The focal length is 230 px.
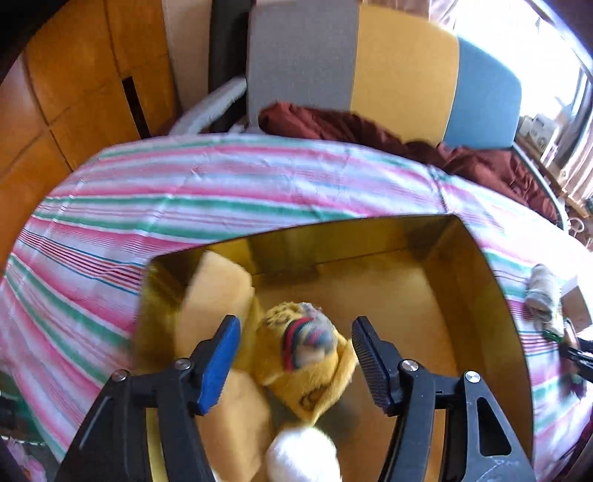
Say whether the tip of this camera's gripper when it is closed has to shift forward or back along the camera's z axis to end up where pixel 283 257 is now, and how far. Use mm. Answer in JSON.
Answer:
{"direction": "forward", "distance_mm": 52}

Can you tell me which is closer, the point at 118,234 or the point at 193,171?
the point at 118,234

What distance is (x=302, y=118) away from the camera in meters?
0.36

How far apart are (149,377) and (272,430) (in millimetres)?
94

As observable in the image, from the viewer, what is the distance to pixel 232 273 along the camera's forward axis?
0.14m

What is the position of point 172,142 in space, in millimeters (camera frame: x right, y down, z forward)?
(-224, -213, 334)

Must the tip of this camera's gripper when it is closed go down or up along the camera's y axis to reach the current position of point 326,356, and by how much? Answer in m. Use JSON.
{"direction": "down", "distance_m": 0.019}

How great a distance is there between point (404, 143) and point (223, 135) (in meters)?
0.31

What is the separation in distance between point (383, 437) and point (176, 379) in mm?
151

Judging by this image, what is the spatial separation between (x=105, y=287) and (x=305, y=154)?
0.30 m

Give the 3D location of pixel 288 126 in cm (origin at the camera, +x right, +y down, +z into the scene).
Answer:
(-1.1, -22.4, 33.8)

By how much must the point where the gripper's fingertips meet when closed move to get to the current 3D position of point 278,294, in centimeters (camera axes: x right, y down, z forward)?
(-1.3, -0.6, 5.4)

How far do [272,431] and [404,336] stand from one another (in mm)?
125

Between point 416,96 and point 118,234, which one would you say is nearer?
point 118,234

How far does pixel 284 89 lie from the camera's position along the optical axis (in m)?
0.63

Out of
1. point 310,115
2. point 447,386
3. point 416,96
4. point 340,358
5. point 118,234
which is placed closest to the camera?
point 447,386

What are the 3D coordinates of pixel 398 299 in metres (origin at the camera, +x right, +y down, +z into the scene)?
(0.090, 0.035, 0.181)

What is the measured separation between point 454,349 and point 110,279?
13.90 inches

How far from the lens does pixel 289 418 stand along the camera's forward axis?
0.13 m

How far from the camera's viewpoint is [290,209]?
0.774ft

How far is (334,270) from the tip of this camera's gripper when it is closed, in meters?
0.08

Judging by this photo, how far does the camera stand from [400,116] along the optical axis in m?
0.62

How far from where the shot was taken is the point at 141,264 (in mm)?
202

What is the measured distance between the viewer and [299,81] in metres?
0.60

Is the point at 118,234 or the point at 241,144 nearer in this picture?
the point at 118,234

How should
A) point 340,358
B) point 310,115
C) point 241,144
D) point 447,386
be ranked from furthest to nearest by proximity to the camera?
point 310,115
point 241,144
point 340,358
point 447,386

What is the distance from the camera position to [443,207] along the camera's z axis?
0.794 feet
